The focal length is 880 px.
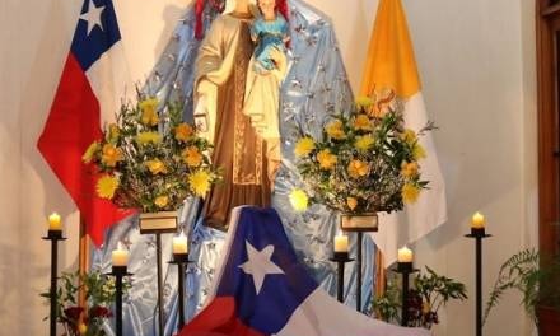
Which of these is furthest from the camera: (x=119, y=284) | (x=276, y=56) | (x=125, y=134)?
(x=276, y=56)

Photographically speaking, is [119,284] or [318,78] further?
[318,78]

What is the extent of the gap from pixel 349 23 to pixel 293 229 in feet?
4.98

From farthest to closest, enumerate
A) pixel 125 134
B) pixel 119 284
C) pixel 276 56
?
1. pixel 276 56
2. pixel 125 134
3. pixel 119 284

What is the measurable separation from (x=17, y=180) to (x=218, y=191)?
1339 mm

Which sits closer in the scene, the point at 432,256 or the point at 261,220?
the point at 261,220

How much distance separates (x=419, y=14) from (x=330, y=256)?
186cm

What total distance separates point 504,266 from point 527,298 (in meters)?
0.81

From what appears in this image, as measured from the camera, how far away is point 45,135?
5606 millimetres

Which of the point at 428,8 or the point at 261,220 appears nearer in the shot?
the point at 261,220

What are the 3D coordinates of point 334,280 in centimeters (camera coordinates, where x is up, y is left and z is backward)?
(-79, -38, -616)

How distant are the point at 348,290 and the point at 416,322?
0.99 meters

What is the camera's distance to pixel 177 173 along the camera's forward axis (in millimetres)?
4814

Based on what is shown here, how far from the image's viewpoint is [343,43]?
6327 mm

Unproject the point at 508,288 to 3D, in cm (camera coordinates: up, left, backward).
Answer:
(-87, -164, -636)

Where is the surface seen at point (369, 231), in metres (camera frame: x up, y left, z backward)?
(-0.37, -0.52, -5.16)

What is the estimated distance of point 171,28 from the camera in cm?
610

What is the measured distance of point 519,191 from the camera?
6.48 metres

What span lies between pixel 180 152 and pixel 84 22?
141 cm

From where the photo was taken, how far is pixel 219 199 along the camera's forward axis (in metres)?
5.91

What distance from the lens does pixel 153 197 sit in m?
4.74

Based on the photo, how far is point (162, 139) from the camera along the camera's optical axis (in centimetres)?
485

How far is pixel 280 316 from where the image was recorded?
13.3ft
